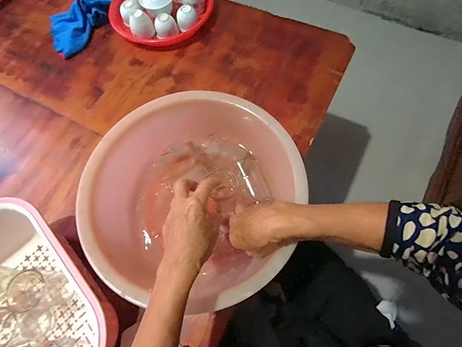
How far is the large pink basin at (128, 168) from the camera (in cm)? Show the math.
Opposite edges: (75, 203), (308, 202)
Actual size ≈ 37.9 cm
Size in the image = sqrt((308 - 75)^2 + (203 - 202)^2) = 233 px
Focal length ≈ 260 px
Distance = focal length * actual size / size in the image = 260 * 37.9 / 233 = 42.3 cm
